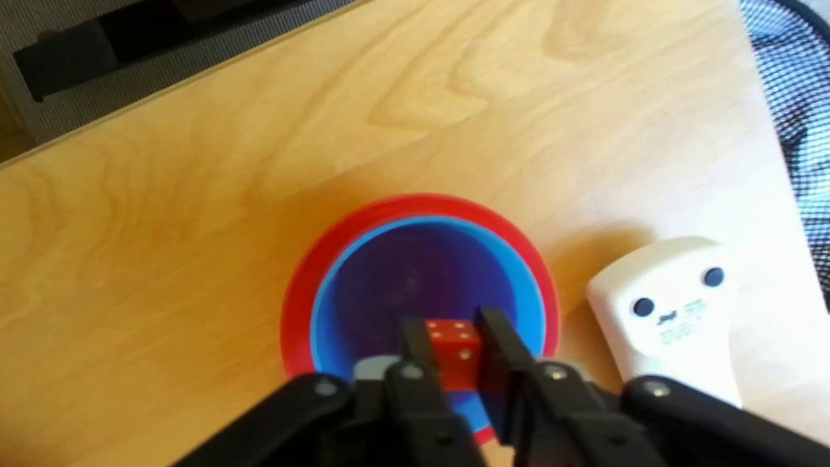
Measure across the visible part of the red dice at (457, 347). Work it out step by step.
Real size ≈ 2.0 cm
Edge pixels: (450, 319), (468, 390)
Size in the image = √((468 - 450)² + (390 - 319)²) = 73 px
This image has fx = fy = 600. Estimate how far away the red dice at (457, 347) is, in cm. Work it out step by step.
Distance = focal length × real size / size in the image = 600 × 2.0 / 73 = 16.4 cm
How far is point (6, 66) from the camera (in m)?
1.00
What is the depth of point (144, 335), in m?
0.30
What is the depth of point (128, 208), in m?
0.29
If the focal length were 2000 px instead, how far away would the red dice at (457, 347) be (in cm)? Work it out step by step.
Distance = focal length × real size / size in the image = 2000 × 2.0 / 73 = 54.8 cm
